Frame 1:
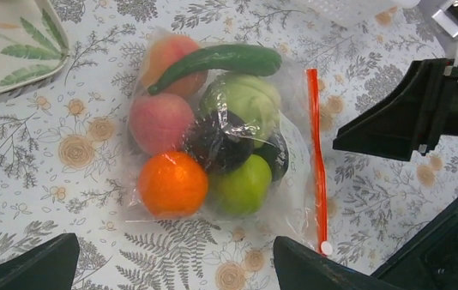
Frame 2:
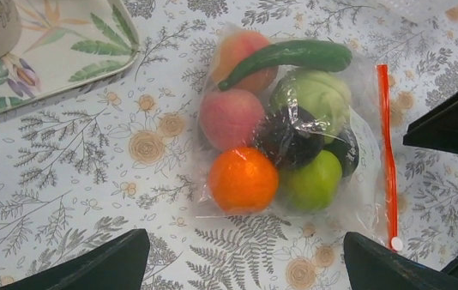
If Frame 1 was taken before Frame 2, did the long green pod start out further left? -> yes
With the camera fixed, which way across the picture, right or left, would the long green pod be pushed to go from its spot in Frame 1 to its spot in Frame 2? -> right
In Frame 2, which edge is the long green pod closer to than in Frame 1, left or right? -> right
